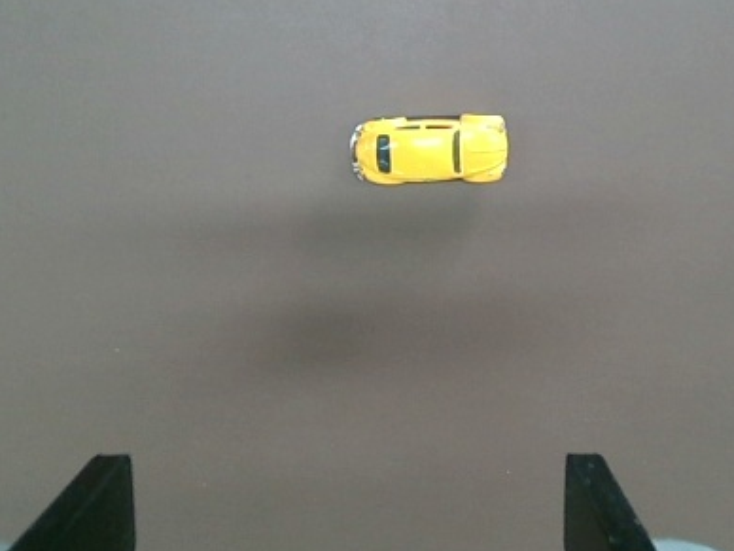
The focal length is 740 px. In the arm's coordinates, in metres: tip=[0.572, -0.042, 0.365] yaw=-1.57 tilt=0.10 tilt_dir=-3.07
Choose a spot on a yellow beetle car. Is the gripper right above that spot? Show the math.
Yellow beetle car: at (394, 150)
Going straight down, the gripper lands at: (378, 183)
Gap right in the image ~ 0.012 m
Gap up in the image ~ 0.024 m
Image right, in the arm's axes = (cos(yaw), sin(yaw)) = (cos(-1.57), sin(-1.57)) = (0.001, -1.000)
Image up, in the arm's axes = (-sin(yaw), cos(yaw)) = (1.000, 0.001)
Move = gap right * image right + gap up * image up = 0.012 * (0.001, -1.000) + 0.024 * (1.000, 0.001) = (0.024, -0.012) m
New position = tip + move = (0.572, -0.042) + (0.024, -0.012) = (0.596, -0.054) m
Length of the move = sqrt(0.024**2 + (-0.012)**2) = 0.027 m
Lined up (within 0.02 m)? 0.027 >= 0.02, so no
